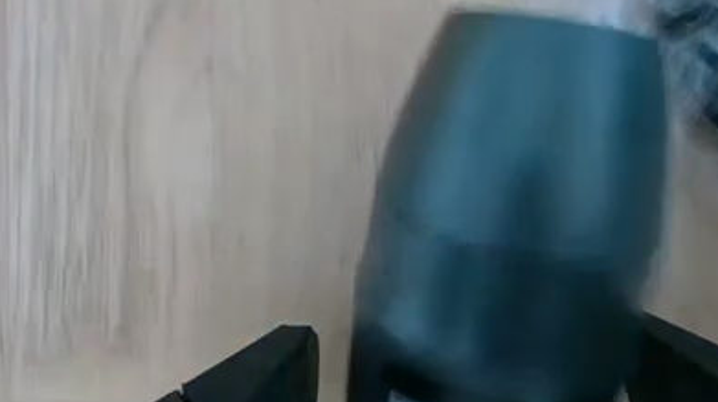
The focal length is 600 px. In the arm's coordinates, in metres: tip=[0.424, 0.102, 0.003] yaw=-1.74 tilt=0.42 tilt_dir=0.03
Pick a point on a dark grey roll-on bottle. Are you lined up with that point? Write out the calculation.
Dark grey roll-on bottle: at (515, 234)
Going straight down, the gripper lands at: (467, 333)
Offset right in the image ≈ 0.006 m
Offset up in the image ≈ 0.016 m
Image right, in the arm's axes = (cos(yaw), sin(yaw)) = (cos(-1.74), sin(-1.74)) = (-0.168, -0.986)
Image up, in the arm's axes = (-sin(yaw), cos(yaw)) = (0.986, -0.168)
Move = offset right × image right + offset up × image up = 0.006 × (-0.168, -0.986) + 0.016 × (0.986, -0.168) = (0.015, -0.009) m
Goal = tip + move = (0.424, 0.102) + (0.015, -0.009) = (0.439, 0.093) m
Length of the move = √(0.015² + (-0.009)²) = 0.017 m
Lined up (within 0.02 m)? 0.017 < 0.02, so yes
